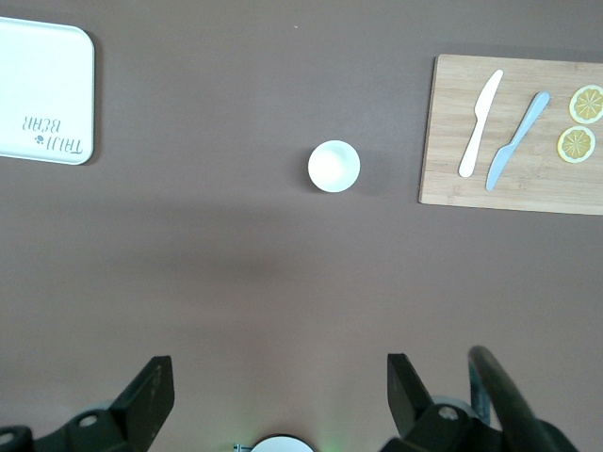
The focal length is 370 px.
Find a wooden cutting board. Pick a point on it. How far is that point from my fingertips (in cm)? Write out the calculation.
Where the fingertips would meet: at (279, 360), depth ≈ 16.4 cm
Wooden cutting board: at (537, 181), depth ≈ 60.4 cm
Forward = object depth - fingertip depth = 60.4 - 16.4 = 44.0 cm
Right of the fingertips ≈ 40.2 cm
Down from the fingertips ≈ -13.7 cm
Straight-line distance = √(forward² + right² + down²) = √(44.0² + 40.2² + (-13.7)²) = 61.2 cm
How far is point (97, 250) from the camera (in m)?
0.659
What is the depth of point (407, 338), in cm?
67.5
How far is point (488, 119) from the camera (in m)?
0.587
